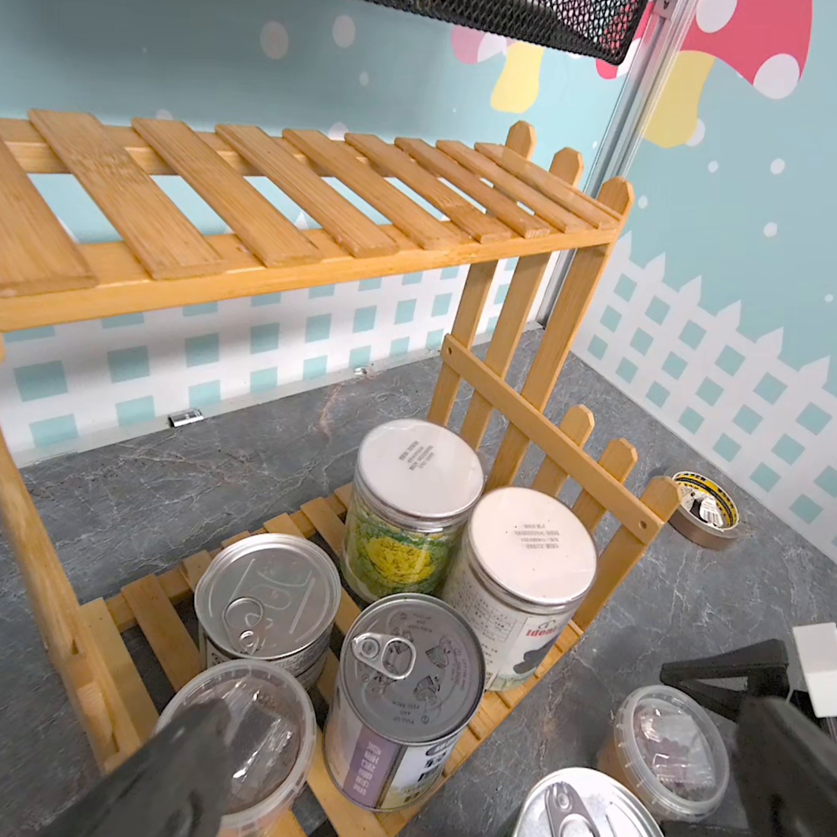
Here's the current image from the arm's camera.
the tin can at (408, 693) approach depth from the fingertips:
11.5 cm.
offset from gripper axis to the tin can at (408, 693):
3.3 cm left, 13.3 cm down.
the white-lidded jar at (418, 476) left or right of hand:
Left.
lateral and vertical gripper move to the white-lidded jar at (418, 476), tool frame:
3.7 cm left, 8.7 cm down.
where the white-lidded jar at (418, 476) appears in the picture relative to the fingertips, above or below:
Above.
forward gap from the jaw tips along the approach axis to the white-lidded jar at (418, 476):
23.0 cm.
